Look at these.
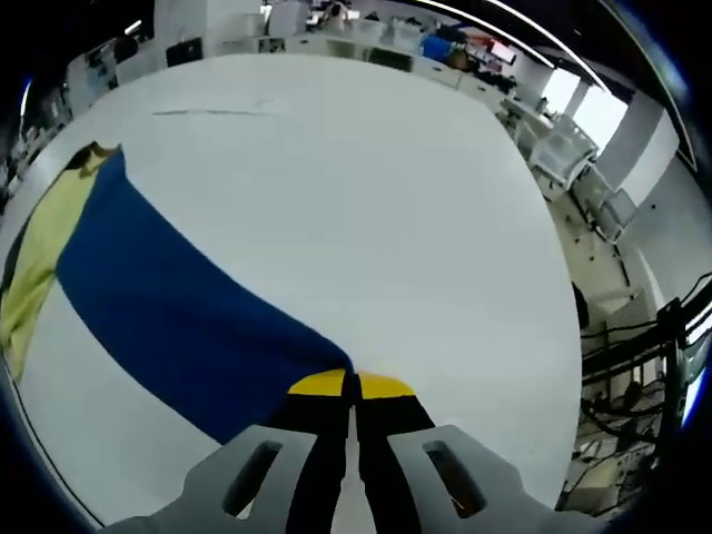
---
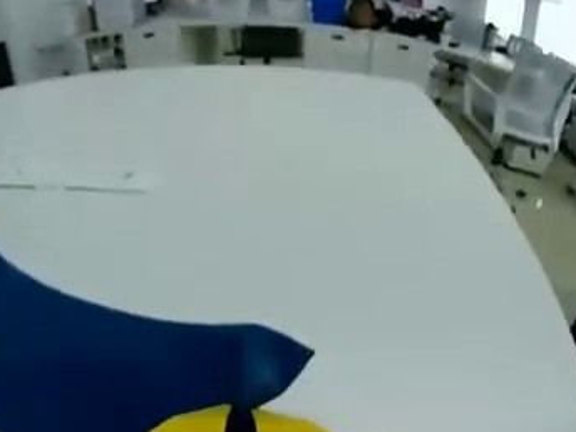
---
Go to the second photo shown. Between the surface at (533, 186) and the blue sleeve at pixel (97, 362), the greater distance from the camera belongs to the surface at (533, 186).
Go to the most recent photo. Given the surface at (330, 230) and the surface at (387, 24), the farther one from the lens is the surface at (387, 24).
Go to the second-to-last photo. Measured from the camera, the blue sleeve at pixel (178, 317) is 0.111 meters away.
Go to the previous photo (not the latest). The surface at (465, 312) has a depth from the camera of 0.154 meters.
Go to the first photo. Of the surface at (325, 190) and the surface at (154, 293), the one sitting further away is the surface at (325, 190).
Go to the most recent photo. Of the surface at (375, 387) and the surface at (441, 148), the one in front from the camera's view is the surface at (375, 387).
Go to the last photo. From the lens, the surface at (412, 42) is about 1.902 meters away.
